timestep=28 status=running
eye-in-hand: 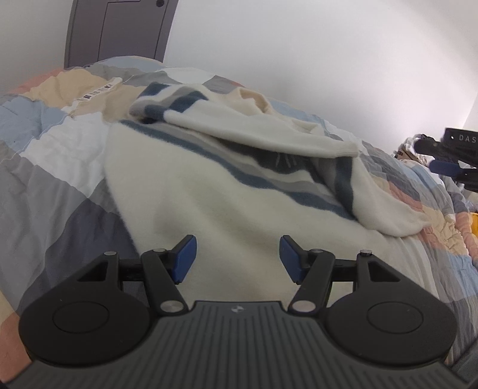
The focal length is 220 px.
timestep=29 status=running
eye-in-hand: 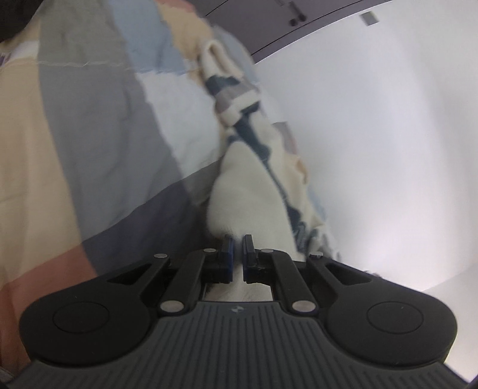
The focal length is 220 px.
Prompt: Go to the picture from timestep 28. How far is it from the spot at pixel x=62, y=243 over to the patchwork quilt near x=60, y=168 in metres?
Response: Around 0.129 m, point to point.

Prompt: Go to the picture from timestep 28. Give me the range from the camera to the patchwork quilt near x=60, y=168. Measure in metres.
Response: Its depth is about 0.227 m.

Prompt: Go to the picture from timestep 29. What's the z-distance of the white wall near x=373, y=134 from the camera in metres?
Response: Close to 1.098 m.

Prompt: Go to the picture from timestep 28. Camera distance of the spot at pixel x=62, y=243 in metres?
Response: The spot at pixel x=62, y=243 sits about 0.157 m away.

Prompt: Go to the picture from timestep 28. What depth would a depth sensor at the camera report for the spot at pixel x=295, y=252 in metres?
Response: It's roughly 0.110 m from the lens.

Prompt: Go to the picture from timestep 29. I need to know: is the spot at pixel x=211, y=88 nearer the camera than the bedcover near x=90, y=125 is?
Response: no

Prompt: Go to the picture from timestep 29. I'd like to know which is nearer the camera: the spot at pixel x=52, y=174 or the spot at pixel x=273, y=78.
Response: The nearer one is the spot at pixel x=52, y=174.

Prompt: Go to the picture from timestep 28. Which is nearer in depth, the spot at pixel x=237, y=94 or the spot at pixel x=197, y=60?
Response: The spot at pixel x=237, y=94, it seems.

